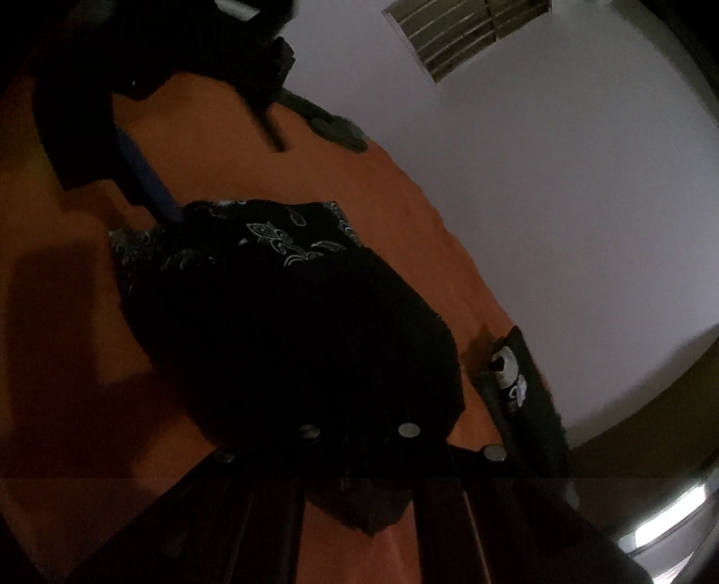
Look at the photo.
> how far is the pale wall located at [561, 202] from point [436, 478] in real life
1.039 m
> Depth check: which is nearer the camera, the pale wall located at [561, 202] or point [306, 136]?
Point [306, 136]
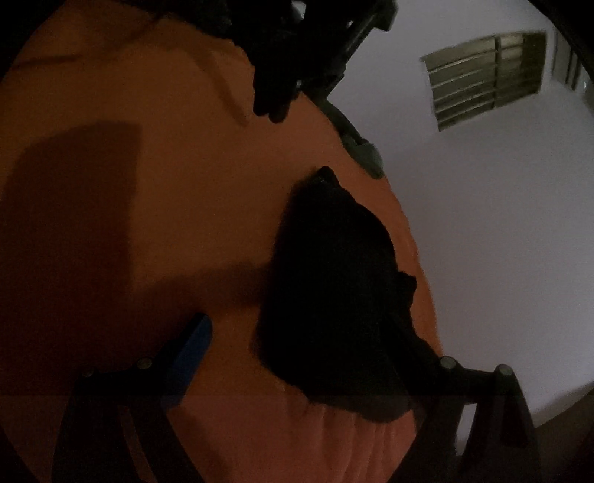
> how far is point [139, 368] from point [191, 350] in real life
0.029 m
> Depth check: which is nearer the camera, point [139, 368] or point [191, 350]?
Point [139, 368]
